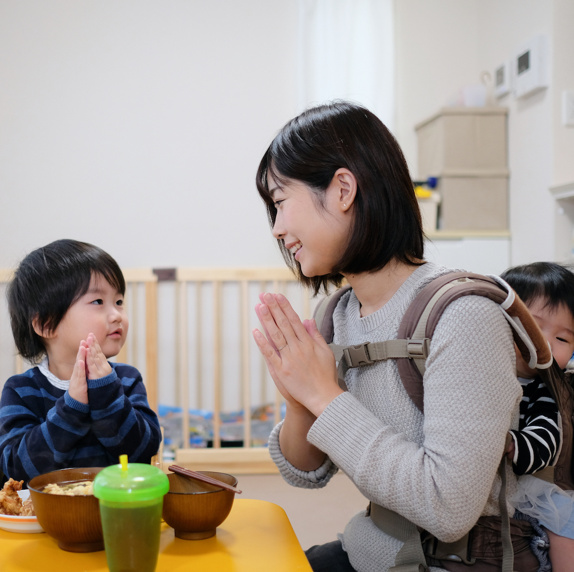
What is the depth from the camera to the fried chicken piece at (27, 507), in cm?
74.0
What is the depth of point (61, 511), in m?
0.635
